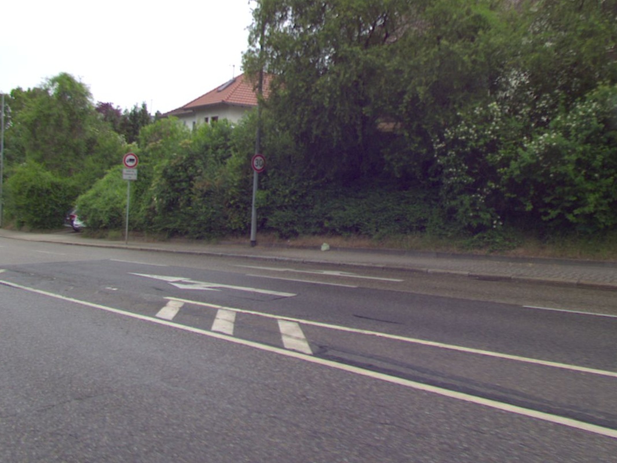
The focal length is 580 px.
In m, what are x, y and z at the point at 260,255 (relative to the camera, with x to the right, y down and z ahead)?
(-1.47, 0.70, 17.82)

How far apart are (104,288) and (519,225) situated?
10.2 meters

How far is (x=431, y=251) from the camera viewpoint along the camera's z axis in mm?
15428

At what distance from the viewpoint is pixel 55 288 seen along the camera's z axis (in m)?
10.5

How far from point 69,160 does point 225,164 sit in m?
22.0

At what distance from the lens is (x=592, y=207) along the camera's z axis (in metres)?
12.5

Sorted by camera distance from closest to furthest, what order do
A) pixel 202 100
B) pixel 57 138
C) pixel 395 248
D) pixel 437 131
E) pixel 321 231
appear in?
pixel 437 131, pixel 395 248, pixel 321 231, pixel 57 138, pixel 202 100

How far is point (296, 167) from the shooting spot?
20487mm

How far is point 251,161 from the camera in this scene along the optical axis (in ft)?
65.6

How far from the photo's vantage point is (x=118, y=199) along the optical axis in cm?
2688

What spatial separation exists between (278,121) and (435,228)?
5.28 meters

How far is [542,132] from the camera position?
13.1 meters

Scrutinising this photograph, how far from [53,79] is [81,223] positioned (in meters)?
15.6

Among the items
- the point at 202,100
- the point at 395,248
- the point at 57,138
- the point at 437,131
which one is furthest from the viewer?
the point at 202,100

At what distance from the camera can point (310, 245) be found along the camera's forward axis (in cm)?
1830

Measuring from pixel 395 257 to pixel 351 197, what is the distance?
3200mm

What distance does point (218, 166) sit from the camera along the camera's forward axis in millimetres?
22485

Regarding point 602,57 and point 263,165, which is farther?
point 263,165

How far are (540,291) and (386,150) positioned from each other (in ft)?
23.4

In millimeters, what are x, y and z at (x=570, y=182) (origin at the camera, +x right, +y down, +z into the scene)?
(5795, -1070, 12760)

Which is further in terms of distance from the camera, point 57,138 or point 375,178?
point 57,138

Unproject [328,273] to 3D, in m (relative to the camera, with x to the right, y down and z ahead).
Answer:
(0.47, 0.93, 13.55)

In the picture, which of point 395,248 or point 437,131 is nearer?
point 437,131
